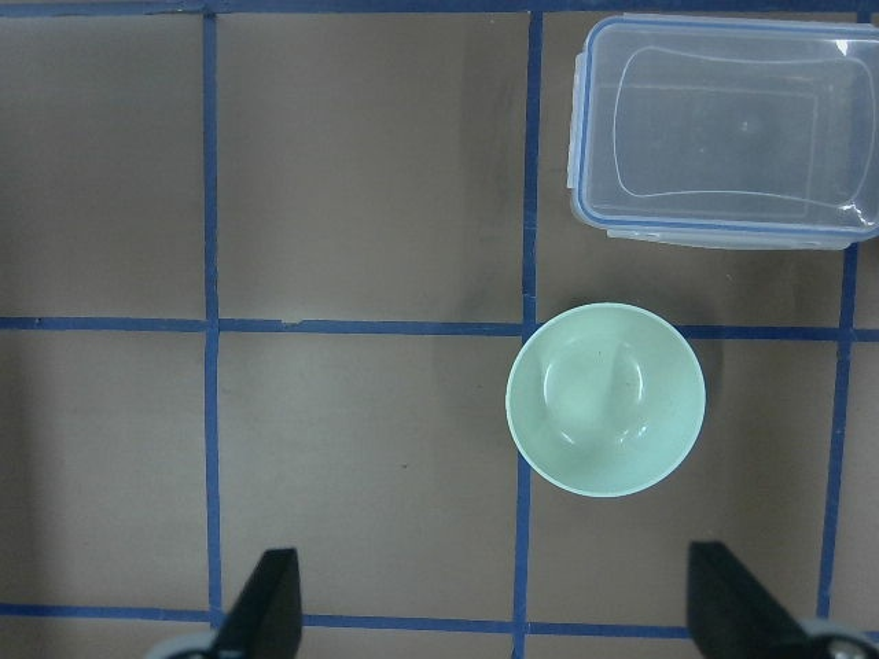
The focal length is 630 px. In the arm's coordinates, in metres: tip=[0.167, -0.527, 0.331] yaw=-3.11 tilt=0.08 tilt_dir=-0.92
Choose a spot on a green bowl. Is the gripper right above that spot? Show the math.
Green bowl: pixel (606, 387)
Going straight down, the gripper lands at: (480, 392)
Offset right in the image ≈ 0.094 m
Offset up in the image ≈ 0.004 m
Image right, in the arm's axes = (cos(yaw), sin(yaw)) = (cos(-3.11), sin(-3.11)) = (-1.000, -0.032)
Image up, in the arm's axes = (-sin(yaw), cos(yaw)) = (0.032, -1.000)
Move = offset right · image right + offset up · image up = 0.094 · (-1.000, -0.032) + 0.004 · (0.032, -1.000) = (-0.094, -0.007) m
New position = tip + move = (0.167, -0.527) + (-0.094, -0.007) = (0.073, -0.534) m
Distance to move = √((-0.094)² + (-0.007)²) = 0.094 m
Lined up (within 0.02 m)? 0.094 ≥ 0.02, so no
